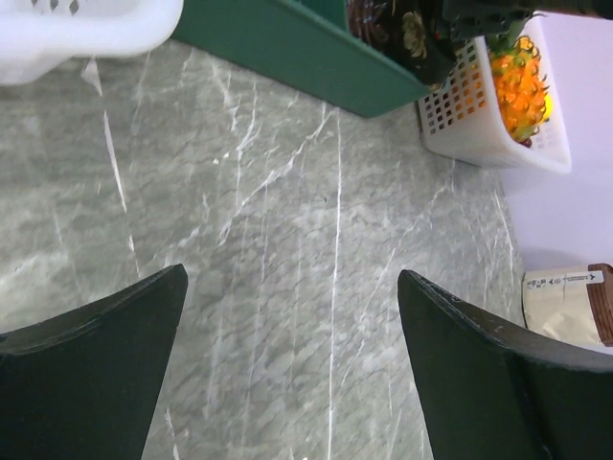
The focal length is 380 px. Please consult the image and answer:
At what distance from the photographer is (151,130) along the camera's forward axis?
0.800ft

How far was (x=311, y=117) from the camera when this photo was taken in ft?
1.135

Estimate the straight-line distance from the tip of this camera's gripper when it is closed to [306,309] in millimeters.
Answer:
156

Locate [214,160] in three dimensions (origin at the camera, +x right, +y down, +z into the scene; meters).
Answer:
(-0.066, -0.052, 0.270)

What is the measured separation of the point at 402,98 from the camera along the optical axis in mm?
347

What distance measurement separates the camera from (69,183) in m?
0.207

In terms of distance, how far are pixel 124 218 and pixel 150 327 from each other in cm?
12.7

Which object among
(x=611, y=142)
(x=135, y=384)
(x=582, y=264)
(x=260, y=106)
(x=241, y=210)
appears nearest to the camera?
(x=135, y=384)

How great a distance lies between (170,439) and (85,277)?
0.344ft

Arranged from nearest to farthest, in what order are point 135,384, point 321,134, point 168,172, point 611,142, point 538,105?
point 135,384
point 168,172
point 321,134
point 538,105
point 611,142

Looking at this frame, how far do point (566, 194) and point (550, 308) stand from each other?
19.2 centimetres

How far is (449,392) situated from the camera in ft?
0.311

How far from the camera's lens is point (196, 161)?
0.261 m

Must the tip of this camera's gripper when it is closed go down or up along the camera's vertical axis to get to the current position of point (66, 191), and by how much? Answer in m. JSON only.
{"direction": "up", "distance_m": 0.040}

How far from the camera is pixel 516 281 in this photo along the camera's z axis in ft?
1.912

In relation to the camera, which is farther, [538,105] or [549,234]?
[549,234]

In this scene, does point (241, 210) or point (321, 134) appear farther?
point (321, 134)

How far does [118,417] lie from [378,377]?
11.02 inches

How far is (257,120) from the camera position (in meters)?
0.303

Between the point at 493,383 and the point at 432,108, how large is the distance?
1.408 ft

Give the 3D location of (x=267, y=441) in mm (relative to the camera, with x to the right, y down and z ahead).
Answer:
(-26, 143, 255)

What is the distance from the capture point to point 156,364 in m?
0.121

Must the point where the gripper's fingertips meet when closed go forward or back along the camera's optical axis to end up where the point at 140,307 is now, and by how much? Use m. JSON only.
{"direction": "back", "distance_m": 0.040}

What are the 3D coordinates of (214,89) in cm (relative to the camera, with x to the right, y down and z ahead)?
(-6.9, -10.8, 28.2)

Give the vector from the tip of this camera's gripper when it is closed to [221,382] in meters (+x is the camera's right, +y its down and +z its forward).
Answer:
(-0.048, 0.080, 0.093)

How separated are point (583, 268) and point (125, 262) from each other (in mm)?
605

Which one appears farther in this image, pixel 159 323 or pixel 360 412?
pixel 360 412
